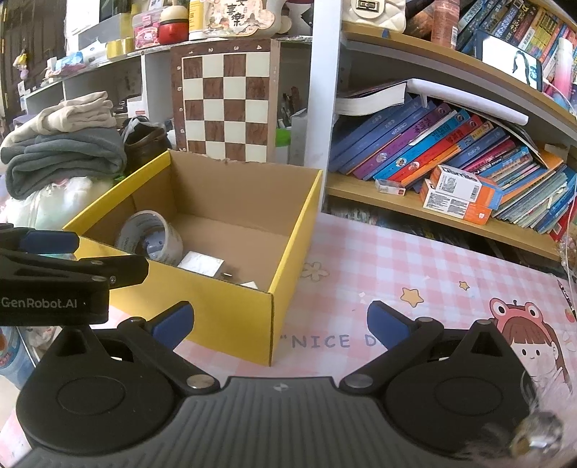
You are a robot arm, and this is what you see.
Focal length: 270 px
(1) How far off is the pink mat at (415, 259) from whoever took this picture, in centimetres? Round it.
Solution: about 39 centimetres
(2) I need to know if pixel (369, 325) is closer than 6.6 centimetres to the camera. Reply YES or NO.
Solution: NO
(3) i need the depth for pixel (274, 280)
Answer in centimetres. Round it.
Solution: about 18 centimetres
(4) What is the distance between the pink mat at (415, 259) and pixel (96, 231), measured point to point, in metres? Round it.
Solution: about 0.45 metres
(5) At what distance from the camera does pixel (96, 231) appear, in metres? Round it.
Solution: about 0.27 metres
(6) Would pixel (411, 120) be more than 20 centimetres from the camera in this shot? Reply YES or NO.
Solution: YES
